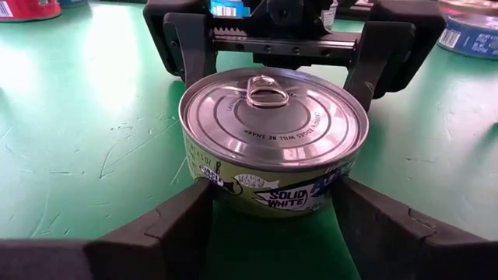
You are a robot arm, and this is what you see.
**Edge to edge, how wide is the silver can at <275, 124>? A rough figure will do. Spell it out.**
Three inches.

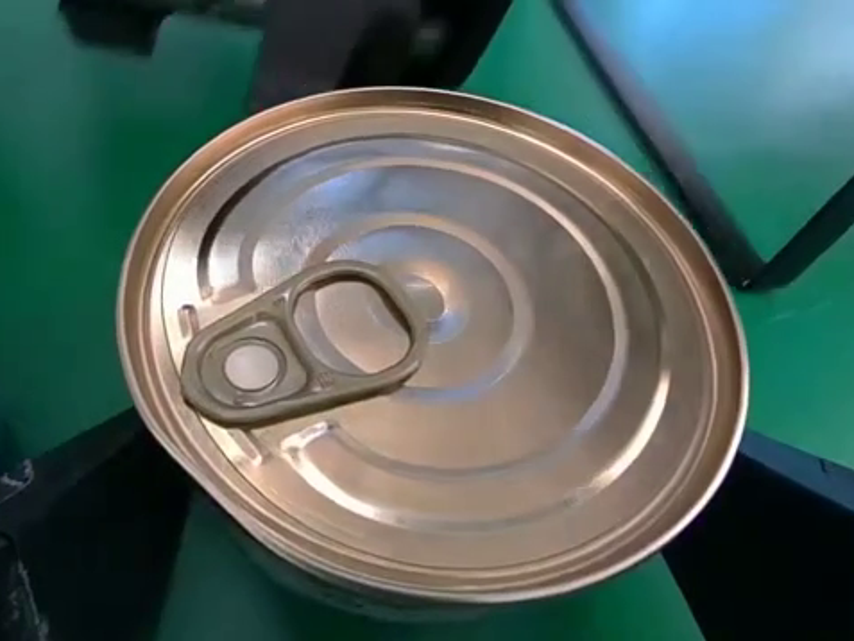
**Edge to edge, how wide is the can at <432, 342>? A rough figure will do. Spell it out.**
Three inches.

